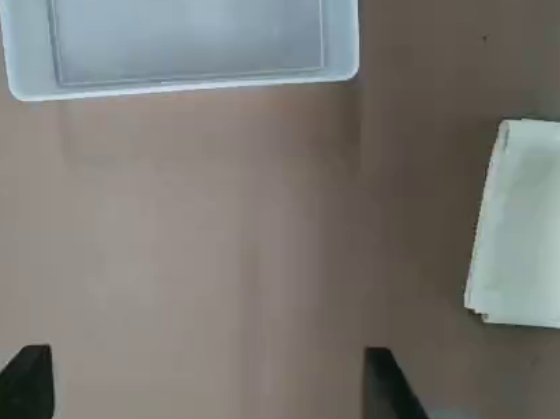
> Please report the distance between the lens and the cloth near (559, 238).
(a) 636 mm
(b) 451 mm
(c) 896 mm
(a) 636 mm
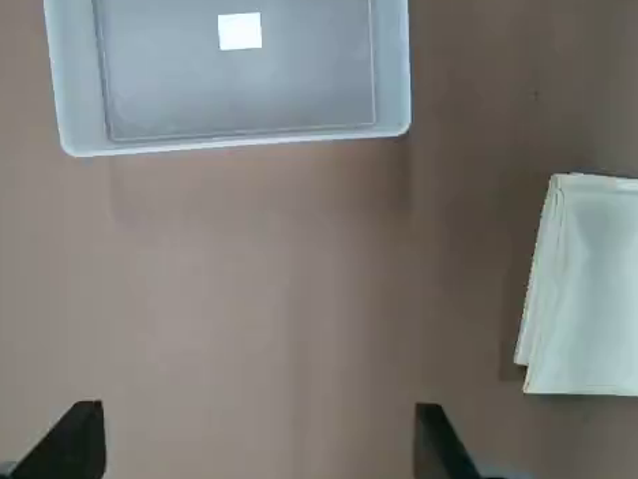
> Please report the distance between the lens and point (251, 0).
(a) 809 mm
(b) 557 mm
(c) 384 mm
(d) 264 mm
(b) 557 mm
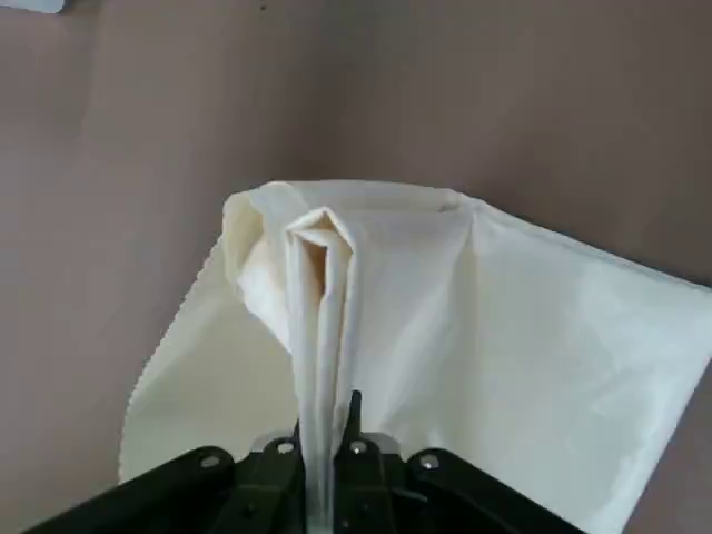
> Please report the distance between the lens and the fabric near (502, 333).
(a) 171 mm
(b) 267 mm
(b) 267 mm
